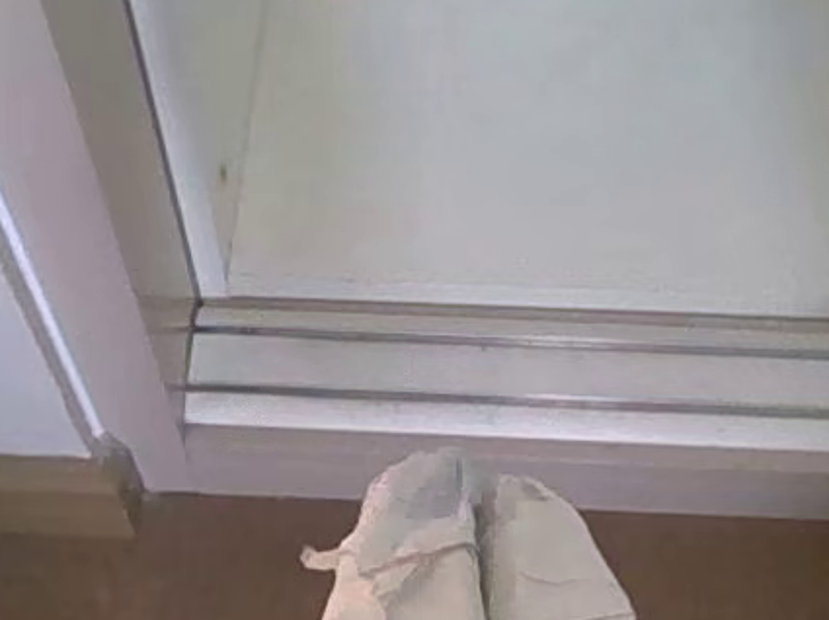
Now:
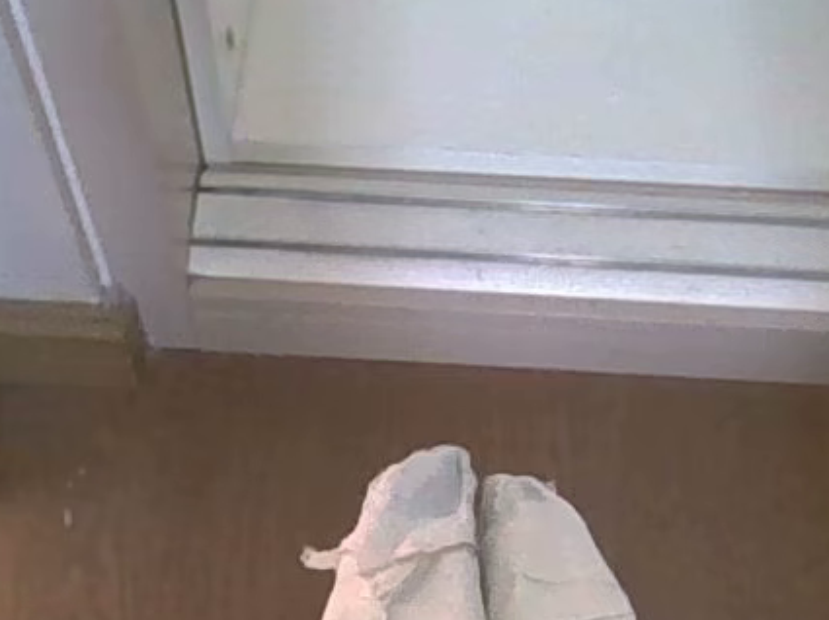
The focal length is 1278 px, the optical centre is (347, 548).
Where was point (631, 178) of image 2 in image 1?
[648, 309]
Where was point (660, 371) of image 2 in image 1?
[683, 510]
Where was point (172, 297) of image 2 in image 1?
[168, 446]
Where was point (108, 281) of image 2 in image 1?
[99, 434]
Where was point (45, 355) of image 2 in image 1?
[36, 508]
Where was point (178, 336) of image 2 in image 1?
[176, 481]
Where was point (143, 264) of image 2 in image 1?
[135, 414]
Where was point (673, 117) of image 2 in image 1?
[692, 242]
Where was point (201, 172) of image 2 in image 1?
[197, 310]
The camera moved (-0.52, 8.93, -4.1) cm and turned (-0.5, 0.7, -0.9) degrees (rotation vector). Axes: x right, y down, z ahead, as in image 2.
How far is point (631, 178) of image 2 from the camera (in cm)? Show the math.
Same point in image 1: (648, 309)
Lens distortion: small
Corrected for the turn = (648, 309) rotated by (0.5, -0.7, 0.9) degrees = (636, 303)
Shift in y = 303 − 178 = 125 px
Pixels from centre = 303 − 548 = -245 px
Depth = (focal length × move down − pixels from centre × move ahead) / shift = (1278 × 8.93 − (-245) × (-4.1)) / 125 = (11412.54 − 1004.5) / 125 = 10408.04 / 125 = 83.3 cm
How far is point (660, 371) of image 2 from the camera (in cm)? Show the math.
Same point in image 1: (683, 510)
Lens distortion: small
Corrected for the turn = (683, 510) rotated by (0.5, -0.7, 0.9) degrees = (667, 504)
Shift in y = 504 − 371 = 133 px
Pixels from centre = 504 − 548 = -44 px
Depth = (focal length × move down − pixels from centre × move ahead) / shift = (1278 × 8.93 − (-44) × (-4.1)) / 133 = (11412.54 − 180.4) / 133 = 11232.14 / 133 = 84.5 cm
